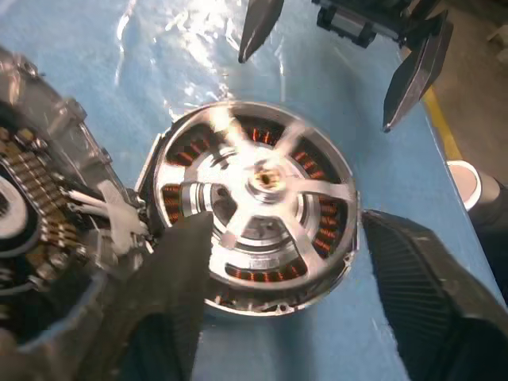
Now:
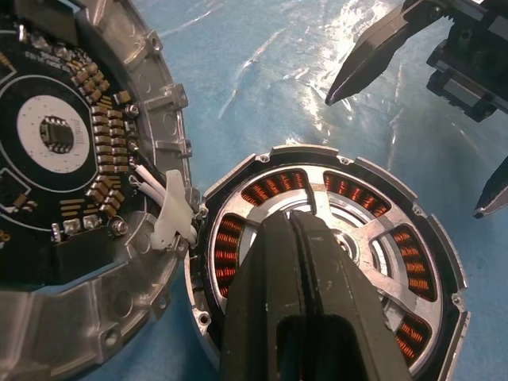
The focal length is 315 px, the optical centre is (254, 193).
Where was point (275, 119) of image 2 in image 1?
[171, 74]
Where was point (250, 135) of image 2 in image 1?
[153, 96]
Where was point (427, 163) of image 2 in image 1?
[313, 84]
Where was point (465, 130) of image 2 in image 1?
[337, 46]
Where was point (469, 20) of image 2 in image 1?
out of view
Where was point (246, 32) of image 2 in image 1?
out of view
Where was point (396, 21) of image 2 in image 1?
out of view
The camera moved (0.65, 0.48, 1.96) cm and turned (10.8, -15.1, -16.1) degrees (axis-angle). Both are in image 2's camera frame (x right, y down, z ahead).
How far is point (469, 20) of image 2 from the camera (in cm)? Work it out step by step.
Match in image 1: out of view, so can't triangulate
Estimated depth ~ 14.6 cm
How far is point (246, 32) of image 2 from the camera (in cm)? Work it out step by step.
Match in image 1: out of view, so can't triangulate
Estimated depth ~ 24.7 cm
